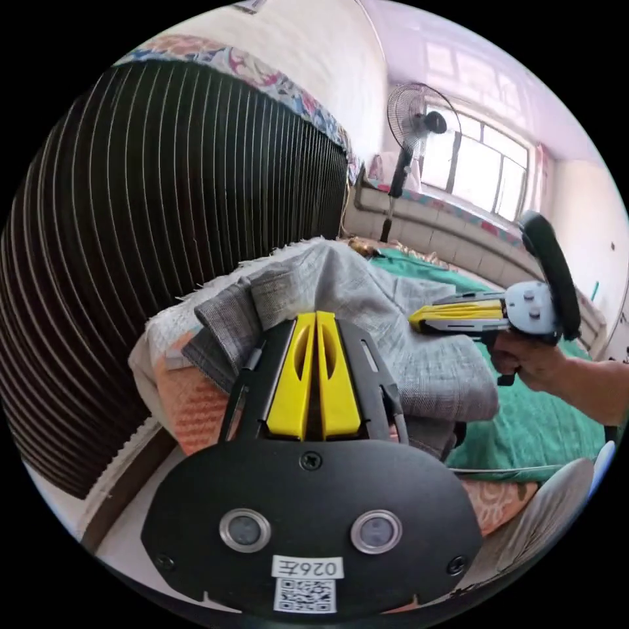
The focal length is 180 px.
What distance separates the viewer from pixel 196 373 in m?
0.185

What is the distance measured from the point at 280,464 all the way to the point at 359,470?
24 mm

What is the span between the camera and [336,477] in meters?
0.042

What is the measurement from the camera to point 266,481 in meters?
0.040

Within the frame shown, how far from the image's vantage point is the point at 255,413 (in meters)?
0.065

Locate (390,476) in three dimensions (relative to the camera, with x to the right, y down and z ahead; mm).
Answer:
(22, 46, 40)

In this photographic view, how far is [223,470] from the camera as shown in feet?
0.135

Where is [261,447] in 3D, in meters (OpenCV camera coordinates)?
(-0.017, 0.040, 0.049)

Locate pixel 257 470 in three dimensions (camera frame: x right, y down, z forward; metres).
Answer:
(-0.017, 0.045, 0.043)

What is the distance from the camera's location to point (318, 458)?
1.86 inches

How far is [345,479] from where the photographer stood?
1.61 inches

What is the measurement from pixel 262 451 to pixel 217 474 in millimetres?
17

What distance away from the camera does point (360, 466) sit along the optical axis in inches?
1.73

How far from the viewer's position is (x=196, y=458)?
0.140ft
